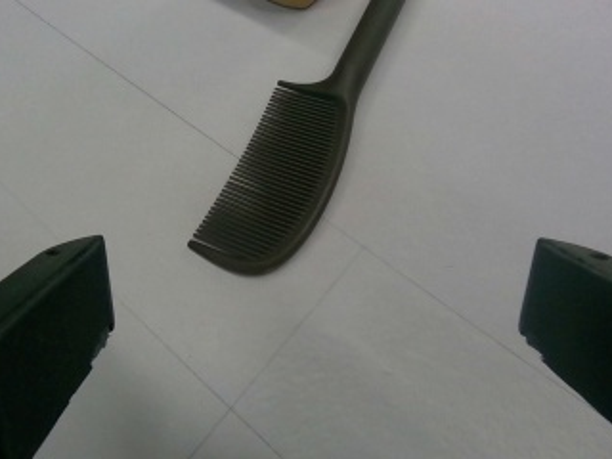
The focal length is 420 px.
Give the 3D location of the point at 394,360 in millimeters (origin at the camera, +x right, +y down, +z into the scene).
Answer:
(37, 55, 178)

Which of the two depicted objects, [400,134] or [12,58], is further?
[12,58]

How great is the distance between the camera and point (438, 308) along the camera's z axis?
0.186m

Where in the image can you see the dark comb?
(278, 188)

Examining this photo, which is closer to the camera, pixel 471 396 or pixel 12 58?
pixel 471 396

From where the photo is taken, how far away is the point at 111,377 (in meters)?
0.176

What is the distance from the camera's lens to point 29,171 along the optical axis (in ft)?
0.713

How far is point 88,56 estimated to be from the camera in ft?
0.818

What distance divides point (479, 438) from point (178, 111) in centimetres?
21.4

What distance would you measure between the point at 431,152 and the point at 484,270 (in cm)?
6.5

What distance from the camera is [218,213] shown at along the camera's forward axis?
20.5 centimetres

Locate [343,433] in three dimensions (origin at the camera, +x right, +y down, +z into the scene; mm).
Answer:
(15, 82, 168)

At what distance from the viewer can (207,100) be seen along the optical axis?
234mm

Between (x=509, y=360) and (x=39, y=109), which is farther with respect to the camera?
(x=39, y=109)

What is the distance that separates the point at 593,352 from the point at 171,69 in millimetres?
242

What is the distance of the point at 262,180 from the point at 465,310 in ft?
0.369

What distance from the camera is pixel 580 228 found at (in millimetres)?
200

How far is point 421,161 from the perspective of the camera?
21.5cm
